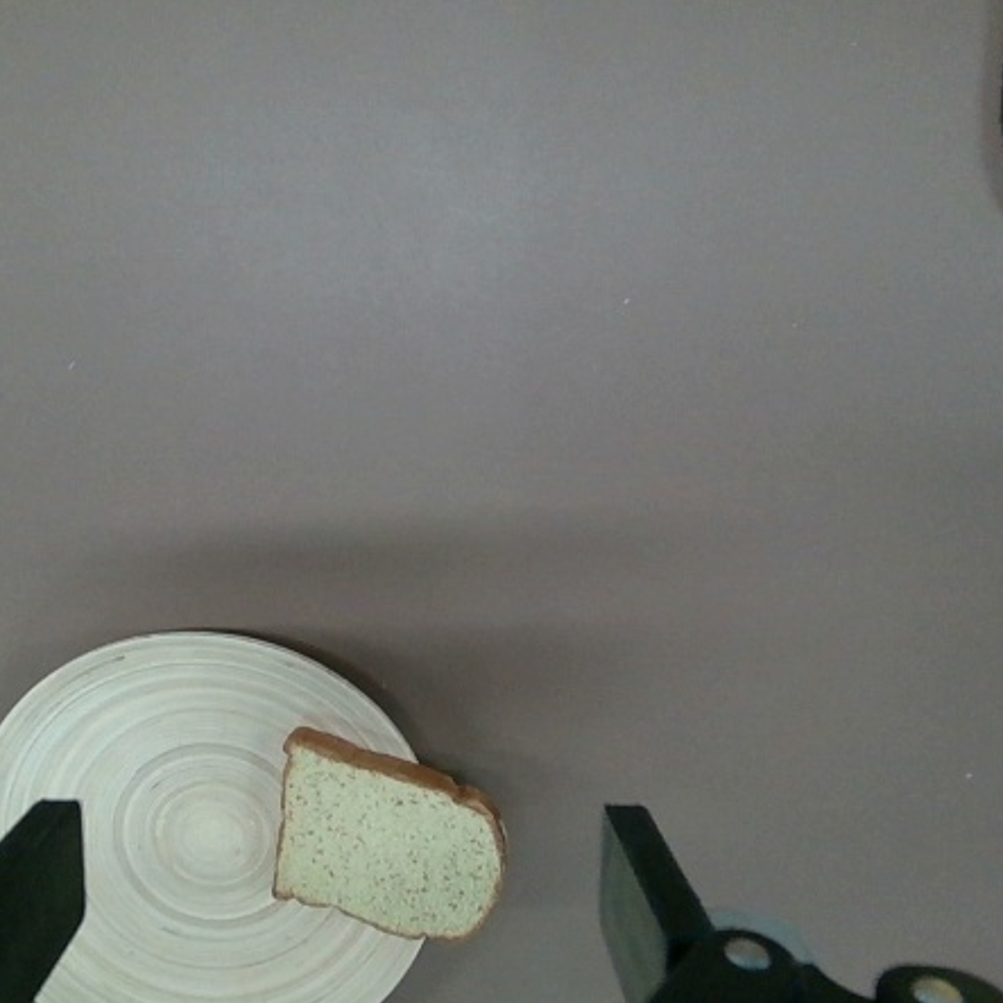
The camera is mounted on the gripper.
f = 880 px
Q: Verify: width of the bread > 180 millimetres?
A: no
